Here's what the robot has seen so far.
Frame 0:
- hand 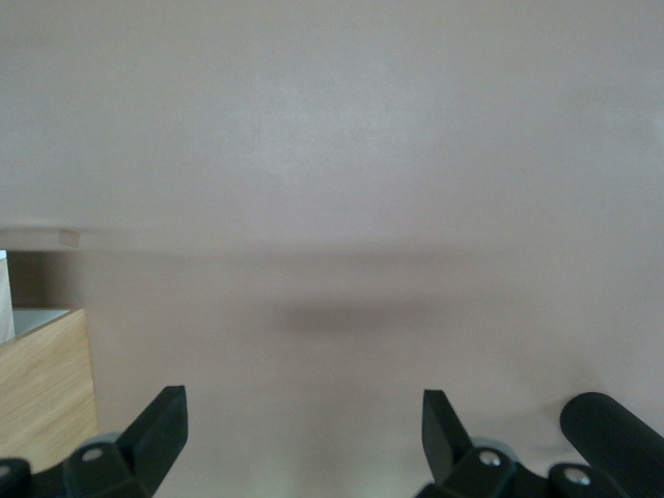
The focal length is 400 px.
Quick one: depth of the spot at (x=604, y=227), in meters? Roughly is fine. 0.58
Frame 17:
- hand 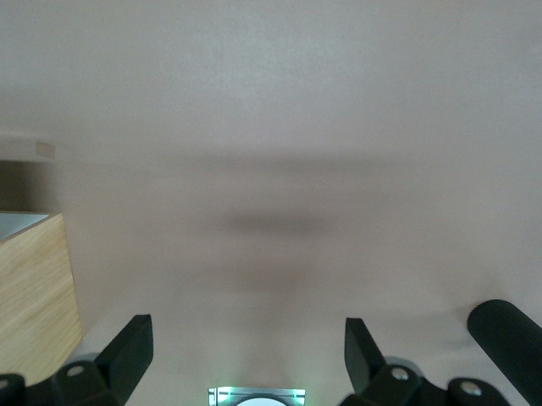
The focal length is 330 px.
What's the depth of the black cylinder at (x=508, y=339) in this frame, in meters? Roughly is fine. 0.52
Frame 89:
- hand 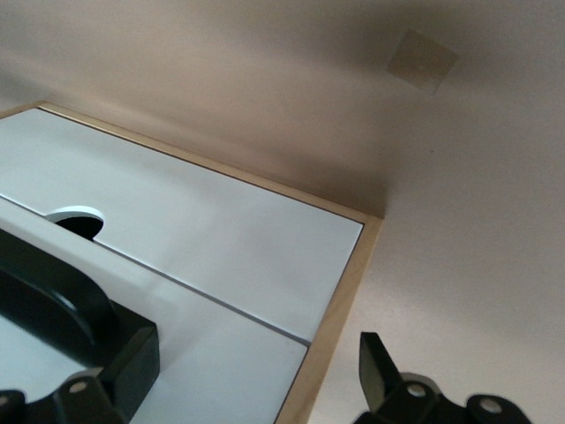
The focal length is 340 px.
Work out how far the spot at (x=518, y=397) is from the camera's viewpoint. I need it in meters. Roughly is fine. 0.28
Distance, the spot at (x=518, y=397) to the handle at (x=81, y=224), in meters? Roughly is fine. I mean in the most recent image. 0.36
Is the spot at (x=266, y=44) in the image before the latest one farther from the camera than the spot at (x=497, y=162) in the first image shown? no
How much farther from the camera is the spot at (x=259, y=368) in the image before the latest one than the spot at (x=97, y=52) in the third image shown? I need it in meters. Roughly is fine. 0.38
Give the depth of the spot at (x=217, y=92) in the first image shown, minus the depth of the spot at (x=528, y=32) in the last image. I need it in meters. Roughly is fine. 0.39
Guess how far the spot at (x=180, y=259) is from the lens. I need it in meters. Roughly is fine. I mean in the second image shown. 0.57
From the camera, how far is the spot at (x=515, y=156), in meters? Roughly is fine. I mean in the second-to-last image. 0.52
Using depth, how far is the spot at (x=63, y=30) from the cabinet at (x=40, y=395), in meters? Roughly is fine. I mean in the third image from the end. 0.48
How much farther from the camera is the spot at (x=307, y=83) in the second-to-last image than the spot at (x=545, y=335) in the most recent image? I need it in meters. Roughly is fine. 0.25
